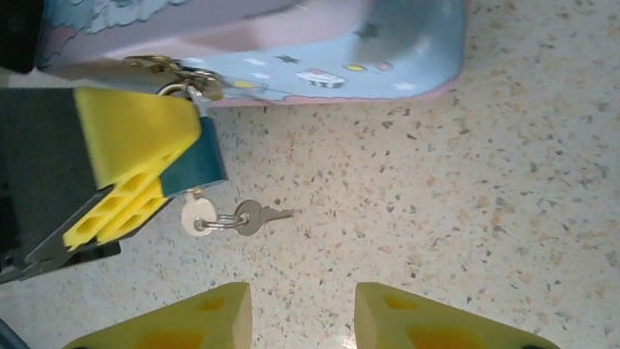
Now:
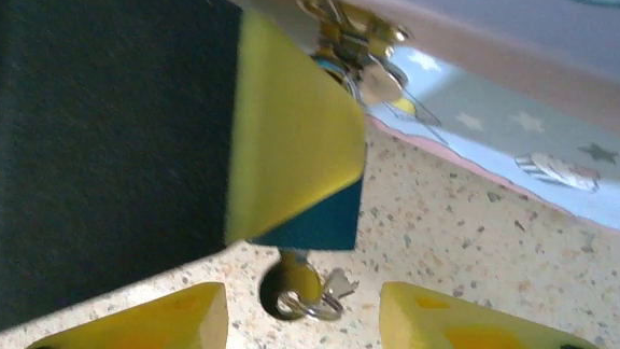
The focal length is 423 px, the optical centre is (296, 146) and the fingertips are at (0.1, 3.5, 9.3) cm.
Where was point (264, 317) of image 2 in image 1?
[283, 280]
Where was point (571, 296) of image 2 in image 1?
[466, 174]
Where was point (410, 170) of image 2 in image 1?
[330, 132]
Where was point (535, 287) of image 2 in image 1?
[439, 179]
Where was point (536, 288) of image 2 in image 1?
[440, 179]
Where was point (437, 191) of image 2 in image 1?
[351, 138]
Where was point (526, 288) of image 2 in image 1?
[433, 182]
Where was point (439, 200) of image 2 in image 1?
[355, 145]
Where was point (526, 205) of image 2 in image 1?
[410, 118]
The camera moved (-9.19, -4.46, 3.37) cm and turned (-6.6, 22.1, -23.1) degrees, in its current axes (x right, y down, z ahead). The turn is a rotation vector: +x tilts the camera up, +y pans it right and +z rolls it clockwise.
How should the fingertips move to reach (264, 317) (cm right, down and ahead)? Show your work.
In image 1: (283, 280)
Lens distortion: small
Corrected for the turn = (283, 280) rotated by (6.6, -22.1, 23.1) degrees = (68, 189)
Shift in x = 68 − 264 = -196 px
Pixels from centre = 68 − 296 = -228 px
Depth = (focal length × move right − pixels from centre × move ahead) / shift = (423 × (-9.19) − (-228) × 3.37) / (-196) = (-3887.37 − (-768.36)) / (-196) = -3119.01 / (-196) = 15.9 cm
Right of the camera = (x − centre x) × depth / focal length = (264 − 296) × 15.9 / 423 = -1.2 cm
Down from the camera = (y − centre y) × depth / focal length = (317 − 146) × 15.9 / 423 = 6.4 cm
From the fingertips = (right, down, depth) − fingertips = (-1.2, 6.4, 15.9) − (0.1, 3.5, 9.3) = (-1.3, 2.9, 6.6) cm
If I closed now, would that point be between the fingertips? no
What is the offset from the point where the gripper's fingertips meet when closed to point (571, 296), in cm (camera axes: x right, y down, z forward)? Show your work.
In image 1: (466, 174)
Lens distortion: small
Corrected for the turn = (466, 174) rotated by (6.6, -22.1, 23.1) degrees = (285, 154)
Shift in x = 285 − 571 = -286 px
Pixels from centre = 285 − 296 = -11 px
Depth = (focal length × move right − pixels from centre × move ahead) / shift = (423 × (-9.19) − (-11) × 3.37) / (-286) = (-3887.37 − (-37.07)) / (-286) = -3850.3 / (-286) = 13.5 cm
Right of the camera ≈ 8.9 cm
Down from the camera ≈ 4.9 cm
From the fingertips = (right, down, depth) − fingertips = (8.9, 4.9, 13.5) − (0.1, 3.5, 9.3) = (8.8, 1.4, 4.2) cm
If I closed now, would that point be between the fingertips? no
